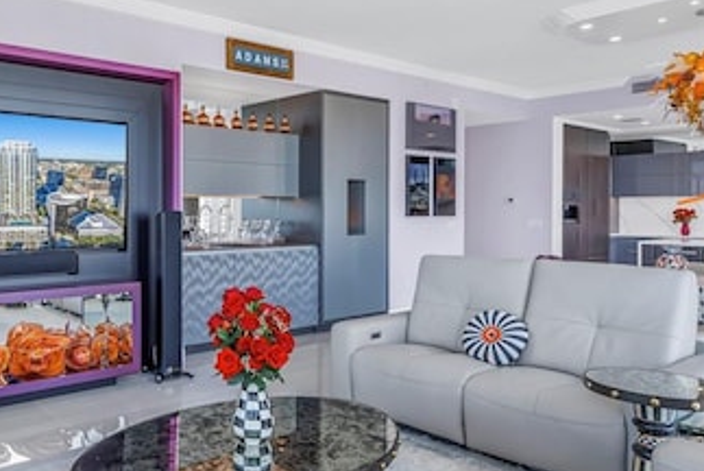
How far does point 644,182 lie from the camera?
10.2 metres

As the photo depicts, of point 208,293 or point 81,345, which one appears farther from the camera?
point 208,293

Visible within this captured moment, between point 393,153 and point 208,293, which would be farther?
point 393,153

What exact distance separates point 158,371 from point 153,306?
0.49 m

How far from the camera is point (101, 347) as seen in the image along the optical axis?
4201 mm

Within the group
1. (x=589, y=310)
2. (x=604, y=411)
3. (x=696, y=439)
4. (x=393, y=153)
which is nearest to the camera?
(x=696, y=439)

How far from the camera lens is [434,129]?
7.72 metres

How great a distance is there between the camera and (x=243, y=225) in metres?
6.71

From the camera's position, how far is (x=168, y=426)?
243 centimetres

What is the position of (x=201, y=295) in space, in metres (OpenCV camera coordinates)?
(-1.35, 0.53, 5.49)

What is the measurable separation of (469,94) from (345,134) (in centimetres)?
225

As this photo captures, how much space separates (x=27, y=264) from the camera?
13.1ft

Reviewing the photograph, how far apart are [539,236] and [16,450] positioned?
7424 millimetres

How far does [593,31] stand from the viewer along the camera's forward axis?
237 inches

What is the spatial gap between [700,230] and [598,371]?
25.7ft

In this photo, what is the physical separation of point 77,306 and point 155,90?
5.99ft

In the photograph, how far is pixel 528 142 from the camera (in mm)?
9349

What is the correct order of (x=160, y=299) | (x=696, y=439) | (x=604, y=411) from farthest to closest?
(x=160, y=299)
(x=604, y=411)
(x=696, y=439)

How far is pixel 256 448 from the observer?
2.12 meters

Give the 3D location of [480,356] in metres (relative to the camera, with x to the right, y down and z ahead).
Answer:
(0.64, 0.64, 3.56)

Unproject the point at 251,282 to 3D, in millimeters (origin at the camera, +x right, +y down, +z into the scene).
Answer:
(-963, 442, 5906)

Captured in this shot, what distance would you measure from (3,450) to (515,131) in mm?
8045

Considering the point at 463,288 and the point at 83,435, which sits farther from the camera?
the point at 463,288
